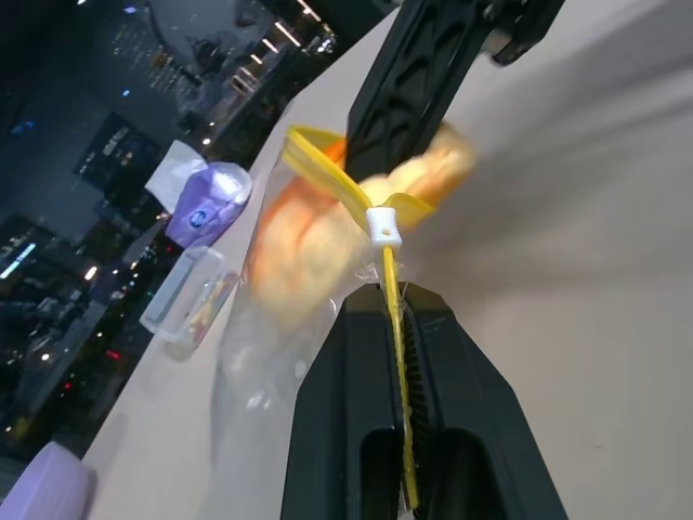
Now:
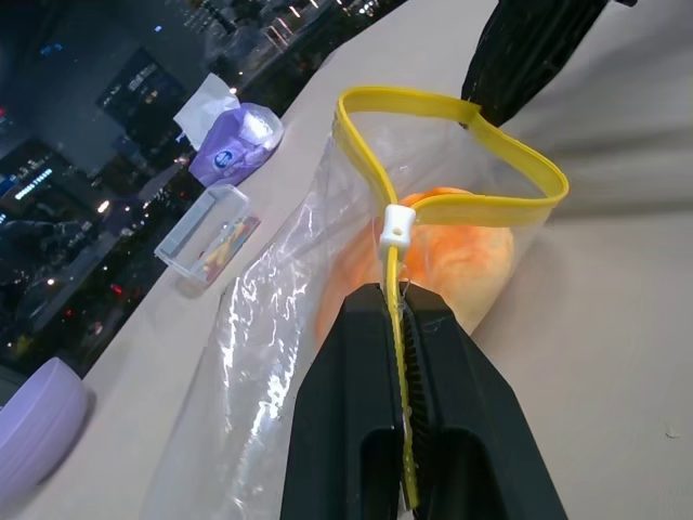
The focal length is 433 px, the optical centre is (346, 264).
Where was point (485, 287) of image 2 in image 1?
hidden
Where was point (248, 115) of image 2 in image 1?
[216, 173]
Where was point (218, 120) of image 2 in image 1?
[188, 183]
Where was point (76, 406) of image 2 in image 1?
[76, 490]
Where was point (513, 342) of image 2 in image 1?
hidden
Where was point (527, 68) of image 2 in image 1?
moved
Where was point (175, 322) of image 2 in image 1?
[167, 388]
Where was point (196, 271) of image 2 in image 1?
[183, 333]
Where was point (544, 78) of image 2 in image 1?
moved
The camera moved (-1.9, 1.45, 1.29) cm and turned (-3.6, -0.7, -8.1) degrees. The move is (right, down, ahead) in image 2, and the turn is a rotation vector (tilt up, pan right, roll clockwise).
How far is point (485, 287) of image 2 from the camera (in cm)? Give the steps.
Same point in image 1: hidden, so can't triangulate
Estimated depth ≈ 14.5 cm
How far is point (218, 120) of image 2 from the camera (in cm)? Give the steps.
Same point in image 1: (188, 183)
Lens distortion: small
Without the rotation = (188, 183) rotated by (3.6, 0.7, 8.1) degrees = (207, 133)
Shift in y = 133 - 120 = 13 px
Pixels from centre = 133 - 264 = -131 px
Depth = (focal length · move down - pixels from centre · move ahead) / shift = (433 · 1.45 - (-131) · 1.29) / 13 = (627.85 - (-168.99)) / 13 = 796.84 / 13 = 61.3 cm
